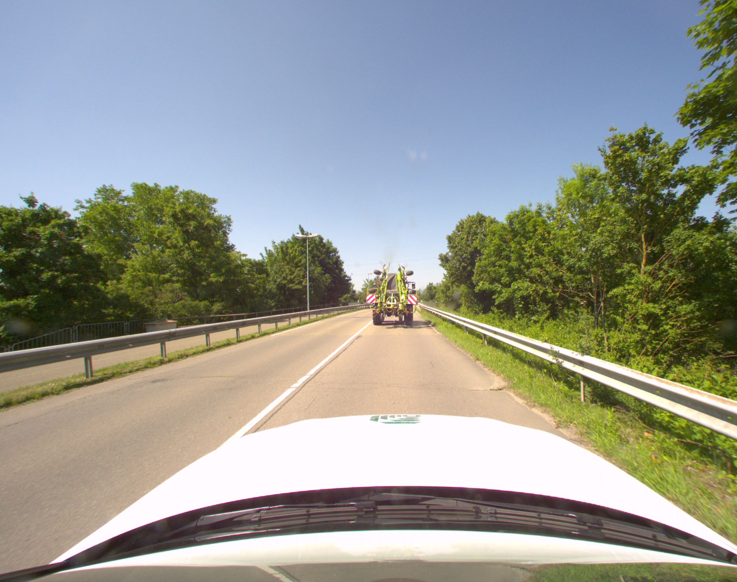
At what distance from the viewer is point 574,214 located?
528 inches

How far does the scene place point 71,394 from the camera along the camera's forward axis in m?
5.55

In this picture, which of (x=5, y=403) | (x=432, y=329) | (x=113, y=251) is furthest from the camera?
(x=113, y=251)

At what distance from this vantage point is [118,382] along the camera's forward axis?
248 inches

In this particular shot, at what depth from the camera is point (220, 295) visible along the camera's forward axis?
90.7ft

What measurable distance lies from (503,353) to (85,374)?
392 inches

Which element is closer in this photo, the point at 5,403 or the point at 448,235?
the point at 5,403

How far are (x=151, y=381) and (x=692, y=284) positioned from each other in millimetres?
15988

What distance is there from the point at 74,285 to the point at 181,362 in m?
12.2

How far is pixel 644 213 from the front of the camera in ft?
29.6

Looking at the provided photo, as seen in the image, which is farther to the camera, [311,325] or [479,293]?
[479,293]

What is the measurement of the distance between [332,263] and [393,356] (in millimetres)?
41175

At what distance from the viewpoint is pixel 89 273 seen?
18.1m

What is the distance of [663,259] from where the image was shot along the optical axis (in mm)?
8679

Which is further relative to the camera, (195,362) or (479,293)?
(479,293)

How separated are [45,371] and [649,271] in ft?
57.7

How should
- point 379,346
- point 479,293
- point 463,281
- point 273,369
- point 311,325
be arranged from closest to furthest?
point 273,369
point 379,346
point 311,325
point 479,293
point 463,281

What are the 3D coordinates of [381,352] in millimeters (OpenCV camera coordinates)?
(402, 1735, 8903)

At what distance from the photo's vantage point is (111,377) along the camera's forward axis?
6580mm

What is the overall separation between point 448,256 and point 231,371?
2441 cm

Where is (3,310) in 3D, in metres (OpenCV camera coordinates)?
(-14.36, 0.78, 13.46)

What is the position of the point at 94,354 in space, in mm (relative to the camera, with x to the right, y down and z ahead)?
(-5469, 1264, 6675)

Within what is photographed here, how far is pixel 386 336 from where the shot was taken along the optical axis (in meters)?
12.5
